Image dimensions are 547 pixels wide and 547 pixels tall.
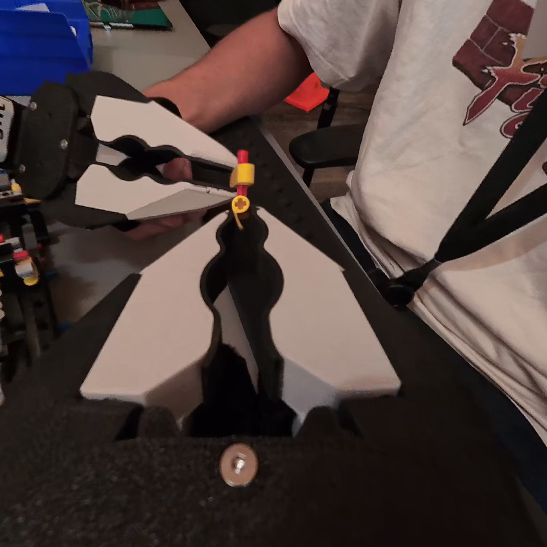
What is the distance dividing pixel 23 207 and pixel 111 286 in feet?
0.286

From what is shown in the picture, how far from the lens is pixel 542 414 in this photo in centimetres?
28.0

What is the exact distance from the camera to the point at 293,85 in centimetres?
39.5

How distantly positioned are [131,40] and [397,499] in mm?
829

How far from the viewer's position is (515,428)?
0.290 meters

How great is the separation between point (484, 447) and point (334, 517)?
0.031m

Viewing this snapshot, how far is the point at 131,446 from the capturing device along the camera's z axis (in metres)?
0.053

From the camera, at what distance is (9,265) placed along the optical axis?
0.593ft

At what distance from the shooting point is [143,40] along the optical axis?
0.611 meters

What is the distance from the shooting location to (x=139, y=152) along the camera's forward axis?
18.2 cm

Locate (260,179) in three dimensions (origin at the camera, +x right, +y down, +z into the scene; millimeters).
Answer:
(-15, -95, 310)

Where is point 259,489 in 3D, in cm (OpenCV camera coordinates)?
(-0.3, 3.1, 5.1)

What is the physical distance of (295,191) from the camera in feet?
1.001

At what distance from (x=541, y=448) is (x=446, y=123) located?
27.0 cm

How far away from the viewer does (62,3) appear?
1.482 feet

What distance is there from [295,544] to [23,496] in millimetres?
41

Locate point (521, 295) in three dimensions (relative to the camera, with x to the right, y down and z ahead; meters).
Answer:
(0.174, 0.012, 0.250)
